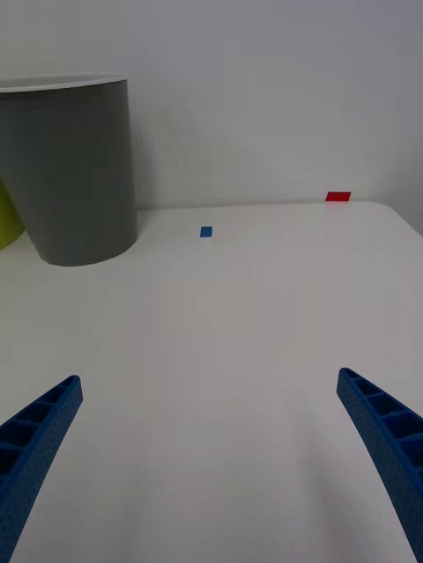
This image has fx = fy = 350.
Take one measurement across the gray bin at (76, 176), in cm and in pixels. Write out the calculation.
Actual size ≈ 29.4 cm
Edge pixels: (59, 74), (73, 266)
Size in pixels = sqrt((73 - 59)^2 + (266 - 74)^2) = 193 px
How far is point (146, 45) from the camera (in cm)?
50.1
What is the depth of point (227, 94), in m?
0.541
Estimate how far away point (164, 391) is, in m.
0.307
